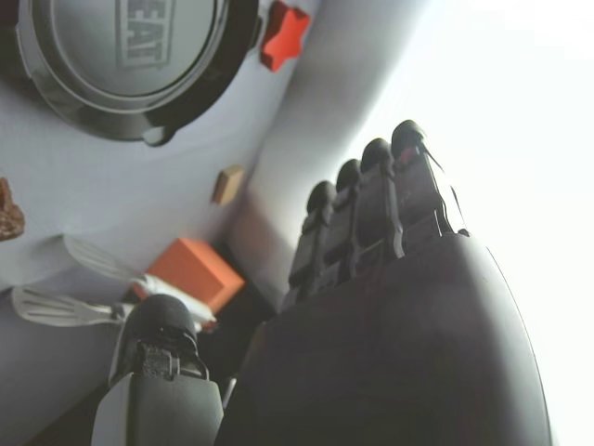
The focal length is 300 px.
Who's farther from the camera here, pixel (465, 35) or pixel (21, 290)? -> Pixel (465, 35)
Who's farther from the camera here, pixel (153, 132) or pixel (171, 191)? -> Pixel (171, 191)
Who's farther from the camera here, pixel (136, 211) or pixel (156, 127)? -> Pixel (136, 211)
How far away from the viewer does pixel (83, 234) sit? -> Around 0.291 m
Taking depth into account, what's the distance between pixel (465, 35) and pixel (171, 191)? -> Around 0.366 m
